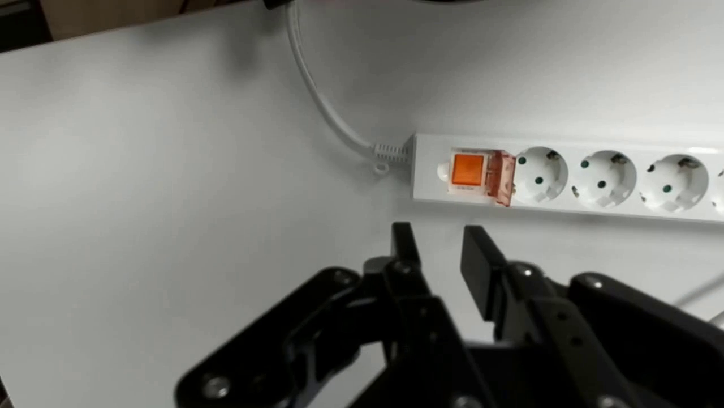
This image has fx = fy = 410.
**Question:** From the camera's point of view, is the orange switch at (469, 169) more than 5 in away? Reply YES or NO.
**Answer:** YES

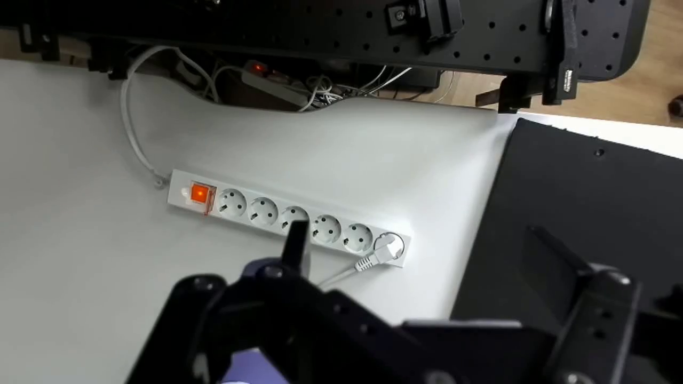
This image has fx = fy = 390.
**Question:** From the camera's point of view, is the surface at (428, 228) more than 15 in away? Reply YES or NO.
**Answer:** YES

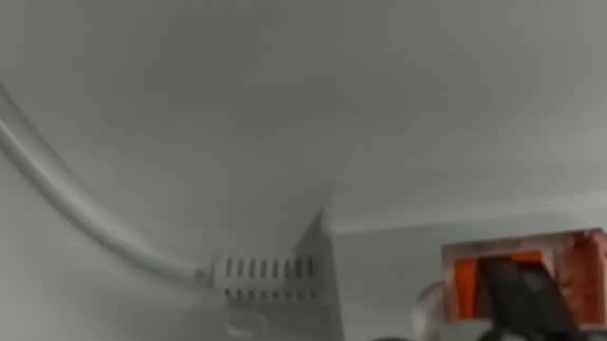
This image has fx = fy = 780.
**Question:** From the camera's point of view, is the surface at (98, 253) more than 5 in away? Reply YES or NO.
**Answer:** YES

